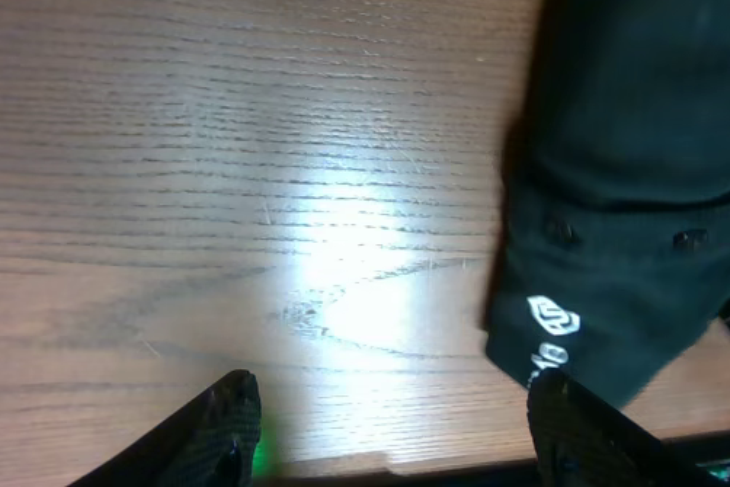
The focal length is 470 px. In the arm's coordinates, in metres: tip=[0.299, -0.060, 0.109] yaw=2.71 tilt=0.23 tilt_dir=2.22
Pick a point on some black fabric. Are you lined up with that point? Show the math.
Black fabric: pixel (681, 183)
Spot straight below the gripper: (335, 152)
Error right in the image ≈ 0.132 m
Error up in the image ≈ -0.005 m
Image right, in the arm's axes = (cos(yaw), sin(yaw)) = (cos(2.71), sin(2.71)) = (-0.908, 0.418)
Image up, in the arm's axes = (-sin(yaw), cos(yaw)) = (-0.418, -0.908)
Move = error right * image right + error up * image up = 0.132 * (-0.908, 0.418) + (-0.005) * (-0.418, -0.908) = (-0.118, 0.060) m
Target = tip + move = (0.299, -0.060) + (-0.118, 0.060) = (0.181, 0.000) m
Distance to move = sqrt((-0.118)^2 + 0.060^2) = 0.132 m
Lined up (within 0.02 m)? 0.132 >= 0.02, so no
